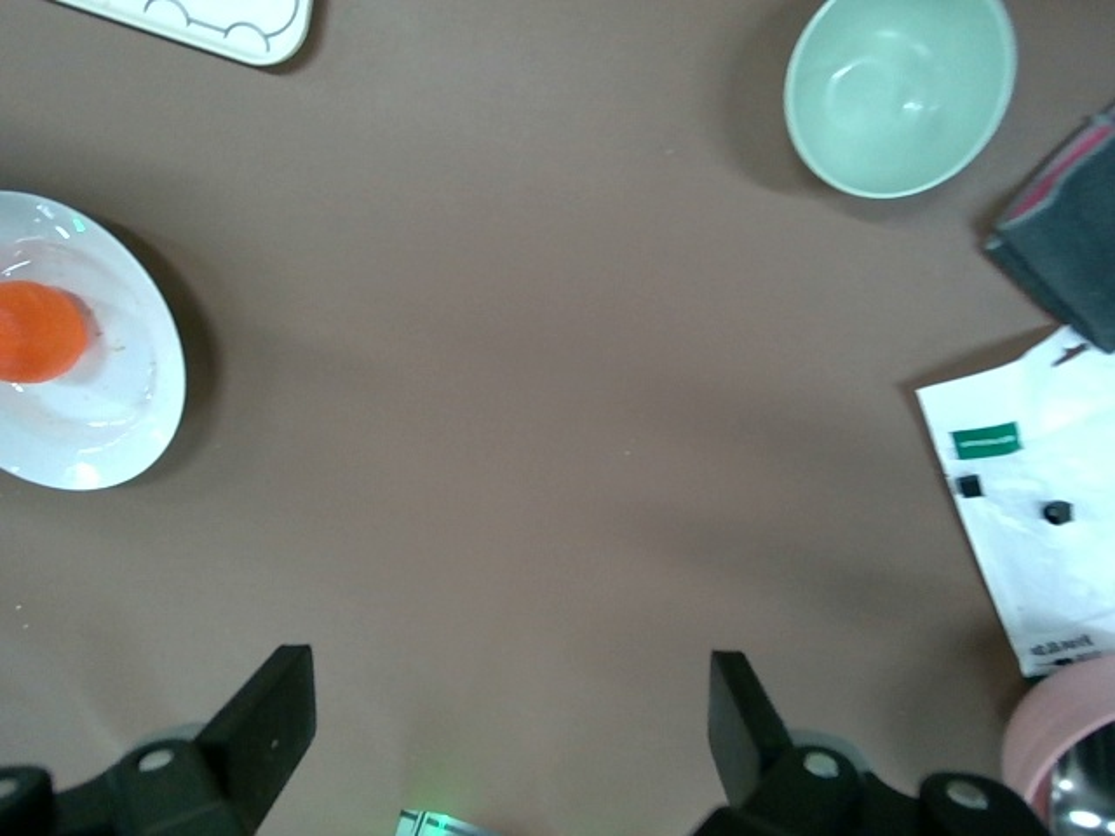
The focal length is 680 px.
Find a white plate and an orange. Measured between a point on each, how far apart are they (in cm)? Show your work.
White plate: pixel (91, 427), depth ≈ 54.0 cm
Orange: pixel (44, 338), depth ≈ 47.9 cm
Offset in the image plane ≈ 6.5 cm
Depth offset = 54.0 − 47.9 = 6.1 cm
Total distance = √(offset in the image plane² + depth offset²) = √(6.5² + 6.1²) = 8.9 cm
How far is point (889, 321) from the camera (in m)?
0.464
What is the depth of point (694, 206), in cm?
45.4
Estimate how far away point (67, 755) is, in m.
0.671
